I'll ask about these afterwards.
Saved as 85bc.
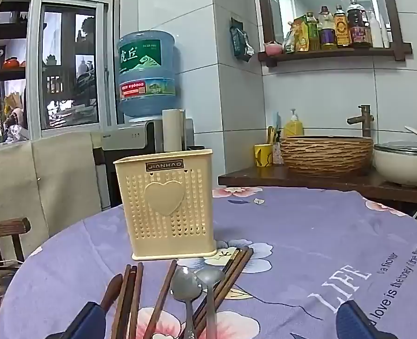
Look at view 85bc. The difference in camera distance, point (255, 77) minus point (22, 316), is 45.4 inches.
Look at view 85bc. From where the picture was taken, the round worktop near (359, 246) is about 15.1 inches away.
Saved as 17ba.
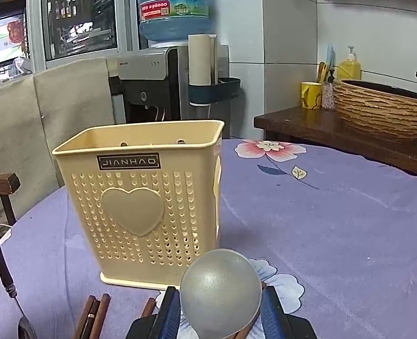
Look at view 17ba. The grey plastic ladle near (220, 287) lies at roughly 4.6 inches from the camera.
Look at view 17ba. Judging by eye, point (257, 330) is 8.6 inches from the camera.
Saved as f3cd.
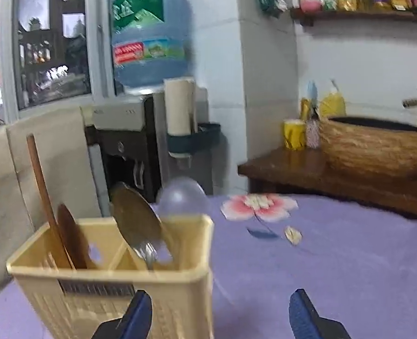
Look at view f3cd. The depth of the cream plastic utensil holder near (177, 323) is 6.0 inches.
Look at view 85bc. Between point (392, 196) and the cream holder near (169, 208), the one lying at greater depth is point (392, 196).
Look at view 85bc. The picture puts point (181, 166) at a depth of 15.6 inches.
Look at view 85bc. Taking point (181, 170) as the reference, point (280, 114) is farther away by 41.6 inches.
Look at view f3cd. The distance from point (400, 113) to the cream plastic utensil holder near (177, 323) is 43.6 inches.
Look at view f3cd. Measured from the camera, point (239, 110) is 37.0 inches away.
